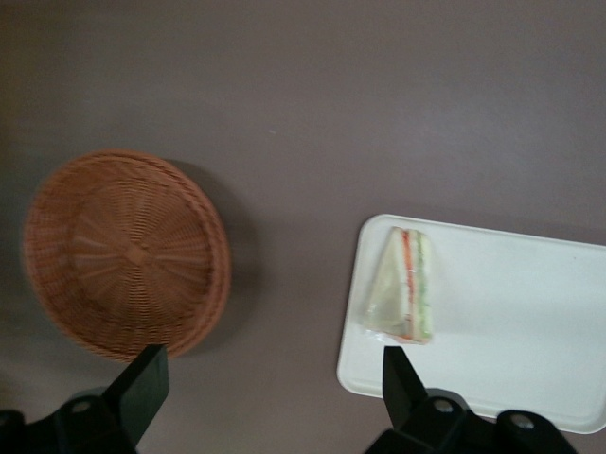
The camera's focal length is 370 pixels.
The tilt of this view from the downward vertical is 11 deg.
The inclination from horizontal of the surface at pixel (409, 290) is 2 deg.
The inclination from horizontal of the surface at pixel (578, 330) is 0 deg.
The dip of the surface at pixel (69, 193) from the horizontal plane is 55 deg.
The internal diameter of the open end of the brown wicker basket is 26 cm.
